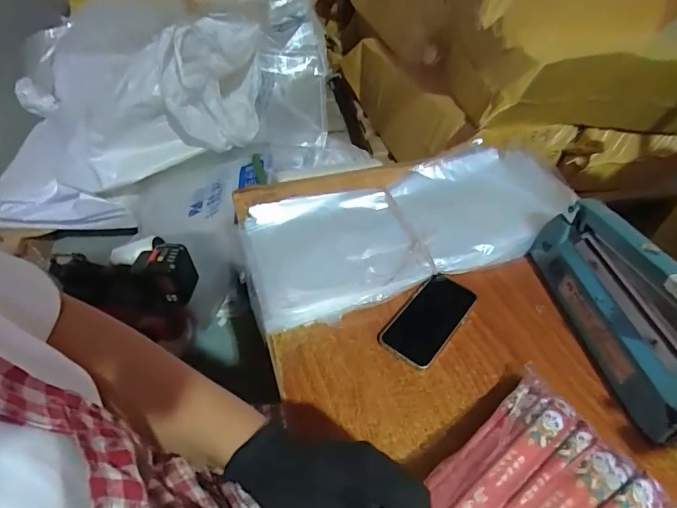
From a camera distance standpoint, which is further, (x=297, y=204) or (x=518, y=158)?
(x=518, y=158)

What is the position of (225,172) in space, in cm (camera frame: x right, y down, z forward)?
(-28.7, -20.8, 109.4)

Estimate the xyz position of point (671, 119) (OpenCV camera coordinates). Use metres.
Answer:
(0.961, -0.387, 1.136)

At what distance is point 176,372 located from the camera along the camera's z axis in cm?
34.3

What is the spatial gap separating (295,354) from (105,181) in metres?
0.781

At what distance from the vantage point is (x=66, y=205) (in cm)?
111.1

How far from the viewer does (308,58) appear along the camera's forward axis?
1307mm

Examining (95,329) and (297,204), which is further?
(297,204)

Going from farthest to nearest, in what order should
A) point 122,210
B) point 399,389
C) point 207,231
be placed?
point 122,210
point 207,231
point 399,389

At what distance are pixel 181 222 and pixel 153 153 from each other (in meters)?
0.178

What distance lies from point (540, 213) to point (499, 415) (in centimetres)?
34.2

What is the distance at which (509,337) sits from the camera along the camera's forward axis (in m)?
0.530

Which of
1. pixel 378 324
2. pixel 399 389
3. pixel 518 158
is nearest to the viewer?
pixel 399 389

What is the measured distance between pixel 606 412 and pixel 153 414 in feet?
1.563

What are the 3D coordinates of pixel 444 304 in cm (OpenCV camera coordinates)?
(14.6, 7.0, 56.3)

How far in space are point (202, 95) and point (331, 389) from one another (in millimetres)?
823

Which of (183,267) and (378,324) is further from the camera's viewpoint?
(183,267)

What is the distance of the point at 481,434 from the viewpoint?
0.425 meters

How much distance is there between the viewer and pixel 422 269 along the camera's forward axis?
22.90 inches

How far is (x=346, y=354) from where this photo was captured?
53.0cm

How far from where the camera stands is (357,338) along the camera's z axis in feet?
1.773

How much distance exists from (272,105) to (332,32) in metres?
1.098

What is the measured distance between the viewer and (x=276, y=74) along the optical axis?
1.343m
